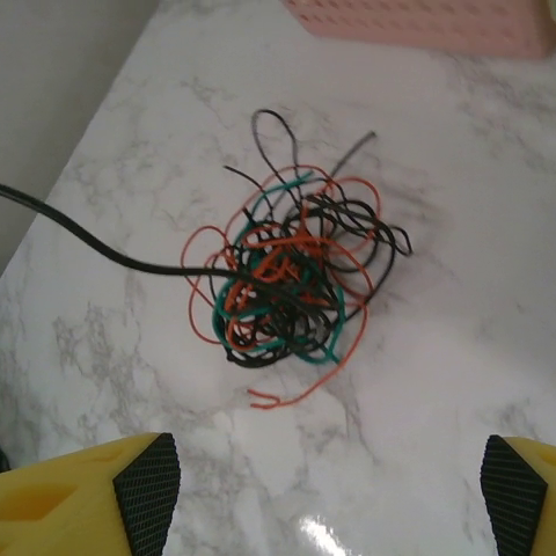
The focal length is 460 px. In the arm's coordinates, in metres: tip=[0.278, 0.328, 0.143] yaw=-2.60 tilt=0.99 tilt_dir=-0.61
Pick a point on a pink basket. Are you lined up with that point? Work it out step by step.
Pink basket: pixel (491, 28)
Going straight down, the gripper lands at: (491, 470)
Offset right in the picture ≈ 0.037 m
Offset up in the picture ≈ 0.207 m
Picture right, in the arm's axes = (cos(yaw), sin(yaw)) = (cos(-2.60), sin(-2.60)) = (-0.857, -0.516)
Picture up, in the arm's axes = (-sin(yaw), cos(yaw)) = (0.516, -0.857)
Move = offset right × picture right + offset up × picture up = 0.037 × (-0.857, -0.516) + 0.207 × (0.516, -0.857) = (0.075, -0.196) m
Goal = tip + move = (0.278, 0.328) + (0.075, -0.196) = (0.353, 0.132) m
Distance to move = √(0.075² + (-0.196)²) = 0.210 m
Lined up (within 0.02 m)? 0.210 ≥ 0.02, so no
